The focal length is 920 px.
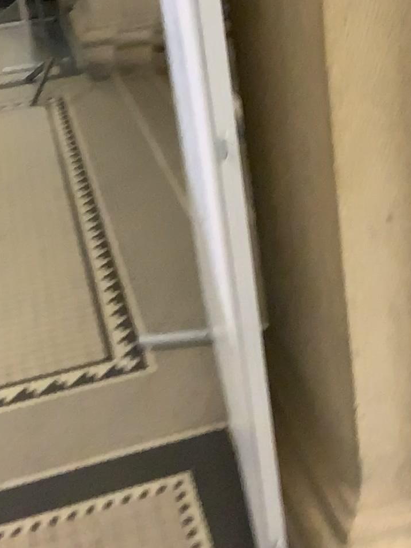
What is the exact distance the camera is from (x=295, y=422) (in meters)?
1.84

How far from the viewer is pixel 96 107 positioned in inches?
182

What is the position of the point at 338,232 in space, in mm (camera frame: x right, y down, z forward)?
(201, -62, 1384)

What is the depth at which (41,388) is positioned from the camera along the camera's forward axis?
2.54m

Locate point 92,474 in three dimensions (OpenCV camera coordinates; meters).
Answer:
(-0.26, 0.46, 2.19)

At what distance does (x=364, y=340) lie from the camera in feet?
4.82

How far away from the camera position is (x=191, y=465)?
216 cm

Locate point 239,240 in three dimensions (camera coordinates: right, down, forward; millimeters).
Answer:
(44, -42, 1183)

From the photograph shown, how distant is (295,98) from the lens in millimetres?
1382

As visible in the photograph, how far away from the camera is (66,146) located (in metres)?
4.16

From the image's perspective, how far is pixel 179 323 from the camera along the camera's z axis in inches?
108

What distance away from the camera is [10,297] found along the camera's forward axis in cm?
300
